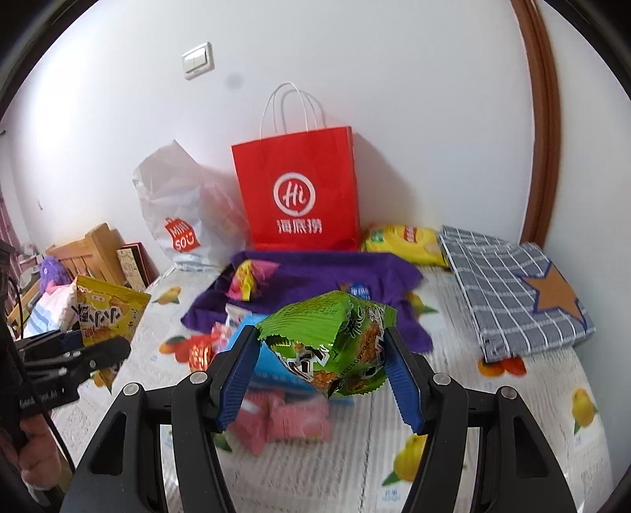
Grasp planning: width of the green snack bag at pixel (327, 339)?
5.9 cm
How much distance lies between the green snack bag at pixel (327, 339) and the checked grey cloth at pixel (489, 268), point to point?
45.5 cm
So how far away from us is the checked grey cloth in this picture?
39.8 cm
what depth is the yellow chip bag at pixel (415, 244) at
46.9 cm
